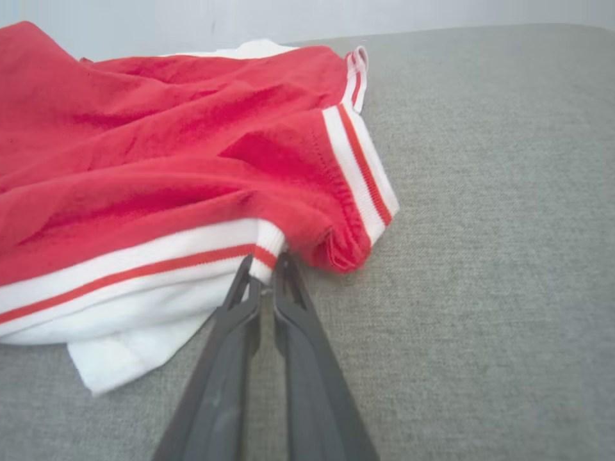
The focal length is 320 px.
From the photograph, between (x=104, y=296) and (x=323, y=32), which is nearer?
(x=104, y=296)

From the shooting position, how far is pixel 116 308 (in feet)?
0.37

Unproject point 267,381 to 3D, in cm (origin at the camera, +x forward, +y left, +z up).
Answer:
(10.4, 1.4, -5.2)

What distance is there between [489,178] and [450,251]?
0.06 m

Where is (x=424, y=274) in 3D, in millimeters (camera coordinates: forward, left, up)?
(131, -47, -18)

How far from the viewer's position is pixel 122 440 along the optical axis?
93 millimetres

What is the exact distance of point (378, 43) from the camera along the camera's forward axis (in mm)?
319

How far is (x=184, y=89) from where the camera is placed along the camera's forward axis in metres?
0.22

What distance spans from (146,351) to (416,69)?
0.27 meters

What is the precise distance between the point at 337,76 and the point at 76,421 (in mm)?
247

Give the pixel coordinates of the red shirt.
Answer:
[124, 161]

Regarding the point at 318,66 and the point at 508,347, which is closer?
the point at 508,347

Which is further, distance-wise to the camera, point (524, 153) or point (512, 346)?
point (524, 153)

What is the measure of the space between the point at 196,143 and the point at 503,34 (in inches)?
12.48

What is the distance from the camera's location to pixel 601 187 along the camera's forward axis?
0.16 metres

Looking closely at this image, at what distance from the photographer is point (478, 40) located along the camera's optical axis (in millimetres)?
312

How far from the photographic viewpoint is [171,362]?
112mm

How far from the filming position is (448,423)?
3.84 inches
